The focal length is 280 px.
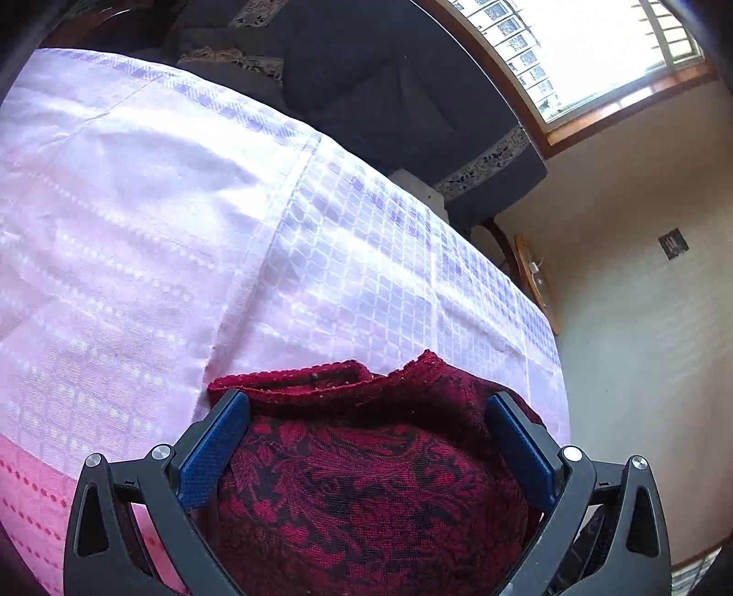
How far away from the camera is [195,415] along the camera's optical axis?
94 mm

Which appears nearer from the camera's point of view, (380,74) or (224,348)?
(224,348)

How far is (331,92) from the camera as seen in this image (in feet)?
2.27

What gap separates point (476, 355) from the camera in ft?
0.95

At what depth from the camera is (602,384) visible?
1.05 m

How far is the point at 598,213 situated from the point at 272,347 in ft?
6.27

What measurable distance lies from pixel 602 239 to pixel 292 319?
1.84 m

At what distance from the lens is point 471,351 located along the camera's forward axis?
0.28 meters

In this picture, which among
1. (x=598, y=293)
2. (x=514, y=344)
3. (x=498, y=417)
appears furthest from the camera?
(x=598, y=293)

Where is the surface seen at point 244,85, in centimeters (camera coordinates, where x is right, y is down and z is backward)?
(-34.5, -63.1, -54.9)

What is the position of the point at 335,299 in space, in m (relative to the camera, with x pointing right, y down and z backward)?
(-0.020, -0.007, -0.179)

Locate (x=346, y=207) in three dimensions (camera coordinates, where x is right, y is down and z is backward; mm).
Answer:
(-17, -83, -220)

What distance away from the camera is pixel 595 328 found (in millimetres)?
1160

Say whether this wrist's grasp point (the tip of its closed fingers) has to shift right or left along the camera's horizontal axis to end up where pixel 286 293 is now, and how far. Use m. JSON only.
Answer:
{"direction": "left", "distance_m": 0.045}

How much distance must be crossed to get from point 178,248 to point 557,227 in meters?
1.79

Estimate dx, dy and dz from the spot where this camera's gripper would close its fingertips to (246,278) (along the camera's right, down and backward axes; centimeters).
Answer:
(-6.3, -5.1, -0.8)

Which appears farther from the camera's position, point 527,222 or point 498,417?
point 527,222

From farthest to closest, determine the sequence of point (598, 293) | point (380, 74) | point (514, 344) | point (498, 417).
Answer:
point (598, 293), point (380, 74), point (514, 344), point (498, 417)

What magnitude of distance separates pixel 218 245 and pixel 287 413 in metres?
0.09

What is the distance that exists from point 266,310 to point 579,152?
1.59 meters

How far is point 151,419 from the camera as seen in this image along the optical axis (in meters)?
0.08

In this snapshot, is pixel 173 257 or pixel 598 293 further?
pixel 598 293

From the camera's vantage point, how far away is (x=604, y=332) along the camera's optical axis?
1.11 metres

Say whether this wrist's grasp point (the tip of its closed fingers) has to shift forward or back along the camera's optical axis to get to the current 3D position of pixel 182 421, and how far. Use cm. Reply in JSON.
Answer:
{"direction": "back", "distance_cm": 4.1}

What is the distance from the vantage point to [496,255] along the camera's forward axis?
1159 mm

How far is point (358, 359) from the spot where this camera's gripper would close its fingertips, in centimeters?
4.4

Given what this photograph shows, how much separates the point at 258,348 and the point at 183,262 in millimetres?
58
